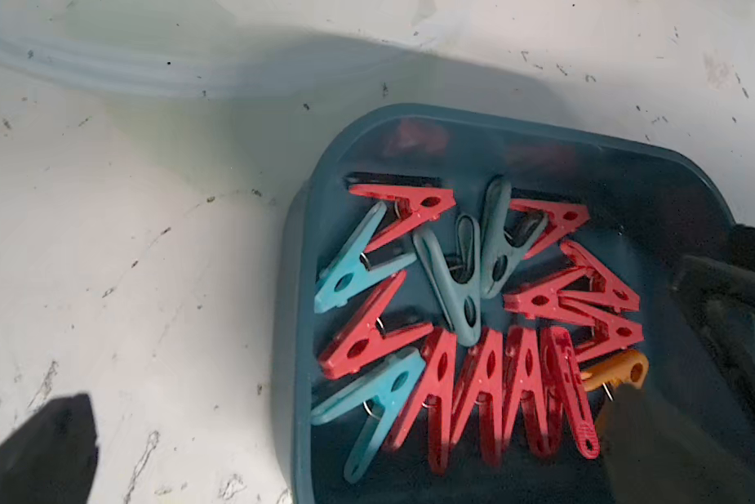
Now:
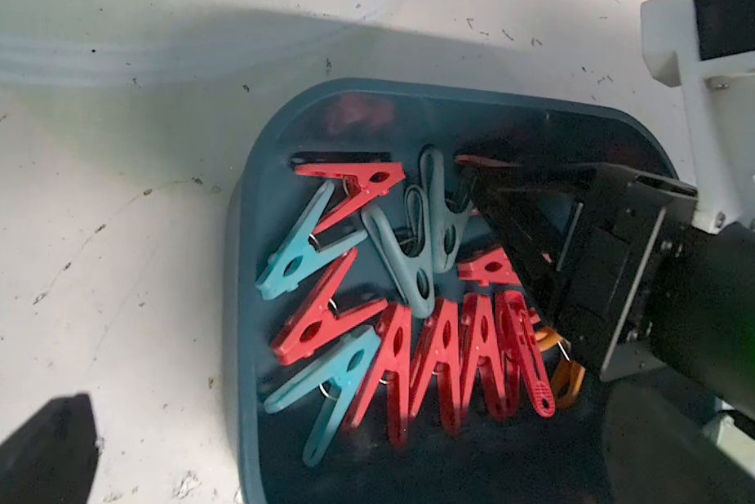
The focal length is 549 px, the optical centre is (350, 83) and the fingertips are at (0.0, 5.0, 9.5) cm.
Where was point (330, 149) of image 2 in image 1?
[384, 171]
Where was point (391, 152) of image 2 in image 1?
[443, 178]
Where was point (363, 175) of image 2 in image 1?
[415, 198]
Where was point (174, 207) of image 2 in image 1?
[234, 216]
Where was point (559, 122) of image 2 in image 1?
[612, 159]
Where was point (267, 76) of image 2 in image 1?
[327, 96]
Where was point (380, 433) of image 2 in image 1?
[421, 456]
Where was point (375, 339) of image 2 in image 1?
[420, 362]
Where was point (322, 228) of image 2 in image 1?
[373, 247]
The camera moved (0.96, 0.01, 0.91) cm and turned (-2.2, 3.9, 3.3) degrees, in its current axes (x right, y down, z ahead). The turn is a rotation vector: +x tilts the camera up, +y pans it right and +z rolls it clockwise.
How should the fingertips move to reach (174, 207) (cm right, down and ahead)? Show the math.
Same point in image 1: (234, 216)
Lens distortion: small
With the camera's turn undone = (234, 216) rotated by (2.2, -3.9, -3.3) degrees = (203, 203)
Disparity in x = 203 - 174 = 29 px
Pixels from centre = 203 - 350 = -147 px
Depth = (focal length * move right - pixels from centre * move ahead) / disparity = (549 * 0.96 - (-147) * 0.91) / 29 = (527.04 - (-133.77)) / 29 = 660.81 / 29 = 22.8 cm
Right of the camera: about -7.3 cm
Down from the camera: about 4.8 cm
From the fingertips = (right, down, depth) - fingertips = (-7.3, 4.8, 22.8) - (0.0, 5.0, 9.5) = (-7.3, -0.2, 13.3) cm
Between the fingers? no
